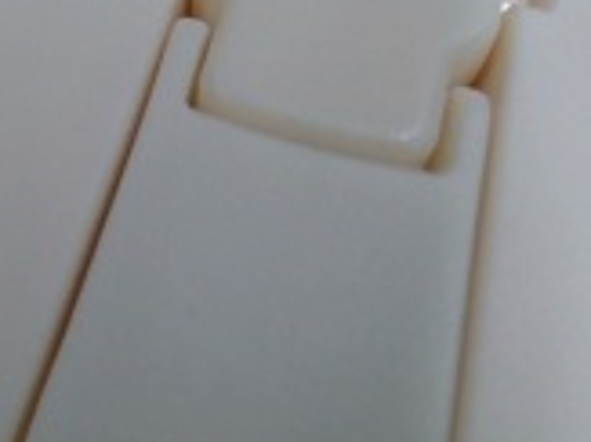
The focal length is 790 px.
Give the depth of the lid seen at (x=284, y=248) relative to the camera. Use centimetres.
Around 5.9 centimetres.
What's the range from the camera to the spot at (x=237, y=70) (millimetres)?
Around 65 millimetres.
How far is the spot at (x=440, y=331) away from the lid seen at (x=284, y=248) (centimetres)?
Around 1.3 centimetres.
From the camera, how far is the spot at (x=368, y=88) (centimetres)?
Around 6.5 centimetres.
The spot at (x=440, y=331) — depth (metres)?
Around 0.059 metres.
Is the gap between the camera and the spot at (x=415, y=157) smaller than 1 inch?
No.
